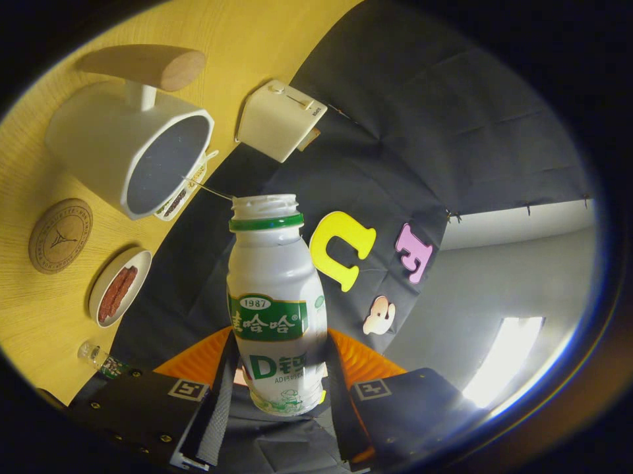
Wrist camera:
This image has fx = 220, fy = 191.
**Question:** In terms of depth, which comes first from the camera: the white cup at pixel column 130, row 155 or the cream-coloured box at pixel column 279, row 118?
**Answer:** white cup

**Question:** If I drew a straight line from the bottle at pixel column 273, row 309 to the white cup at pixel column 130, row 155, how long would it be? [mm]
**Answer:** 97

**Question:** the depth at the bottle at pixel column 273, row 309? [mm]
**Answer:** 95

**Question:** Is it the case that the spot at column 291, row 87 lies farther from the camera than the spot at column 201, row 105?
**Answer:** Yes

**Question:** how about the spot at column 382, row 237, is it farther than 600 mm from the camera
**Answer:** Yes

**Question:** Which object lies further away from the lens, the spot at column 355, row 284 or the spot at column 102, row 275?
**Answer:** spot at column 355, row 284

